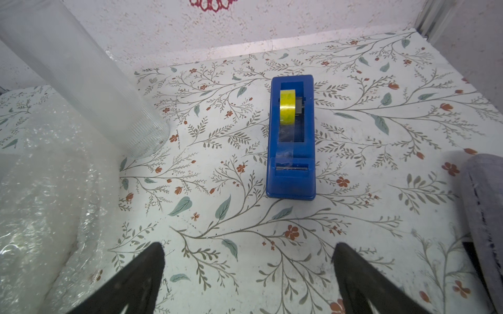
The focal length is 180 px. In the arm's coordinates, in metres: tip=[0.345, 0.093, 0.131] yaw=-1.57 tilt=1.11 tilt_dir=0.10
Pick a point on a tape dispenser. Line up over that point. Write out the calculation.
Tape dispenser: at (292, 136)
Going straight down, the gripper lands at: (270, 273)
Gap right in the image ≈ 0.039 m
Gap up in the image ≈ 0.122 m
Image right, in the arm's axes = (cos(yaw), sin(yaw)) = (cos(-1.57), sin(-1.57)) = (0.001, -1.000)
Image up, in the arm's axes = (-sin(yaw), cos(yaw)) = (1.000, 0.001)
Move = gap right * image right + gap up * image up = 0.039 * (0.001, -1.000) + 0.122 * (1.000, 0.001) = (0.122, -0.039) m
Target = tip + move = (0.345, 0.093) + (0.122, -0.039) = (0.467, 0.054) m
Length of the move = sqrt(0.122^2 + (-0.039)^2) = 0.128 m
Lined up already (within 0.02 m)? 0.128 >= 0.02, so no
